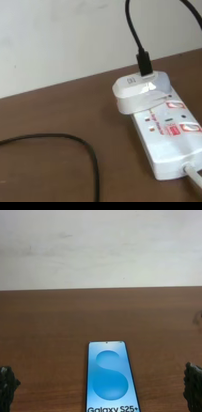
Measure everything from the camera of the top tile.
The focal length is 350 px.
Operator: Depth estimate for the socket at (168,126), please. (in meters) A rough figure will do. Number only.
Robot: 0.39
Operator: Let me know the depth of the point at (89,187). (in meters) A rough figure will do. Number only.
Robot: 0.37
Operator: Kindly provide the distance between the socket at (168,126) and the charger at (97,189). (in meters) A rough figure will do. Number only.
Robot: 0.11
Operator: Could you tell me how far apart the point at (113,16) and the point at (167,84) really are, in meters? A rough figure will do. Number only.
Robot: 0.21
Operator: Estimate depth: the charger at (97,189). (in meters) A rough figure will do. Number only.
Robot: 0.36
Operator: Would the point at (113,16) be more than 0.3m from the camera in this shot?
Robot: yes
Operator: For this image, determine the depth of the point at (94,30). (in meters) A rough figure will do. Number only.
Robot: 0.60
